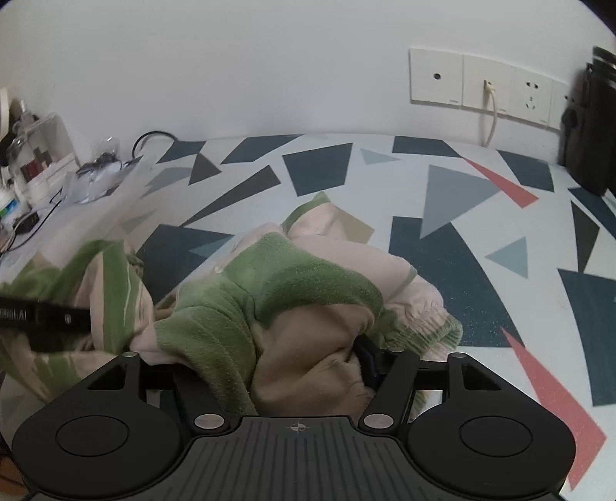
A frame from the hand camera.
how far is it pixel column 522, row 238 to pixel column 261, row 147
In centimetres, please. Reply in plain English.
Close to 41.0 centimeters.
I wonder if pixel column 155, row 105 is further away from the camera than pixel column 496, row 312.
Yep.
Could you tell me how far apart pixel column 184, row 197 and pixel column 496, row 312 really are, in centimetres? Reply in plain English.
Roughly 39.5 centimeters.
Which one is less deep in the scene, pixel column 184, row 197 or pixel column 483, row 465? Reply in plain English.
Closer: pixel column 483, row 465
Based on this photo, what's the distance between pixel column 163, row 220 and pixel column 155, row 105, in centimetres? Reply in plain English.
I get 35.5 centimeters.
Let me know the depth of pixel column 163, row 220. In centimetres, please. Reply in plain English.
35.0 centimeters from the camera.
How far back from the lens is pixel column 522, row 238, in centimetres? Reply in plain English.
The camera is 23.1 centimeters from pixel column 522, row 238.
Tell me if pixel column 261, row 147 is nearer to the camera than 80 centimeters.
Yep.
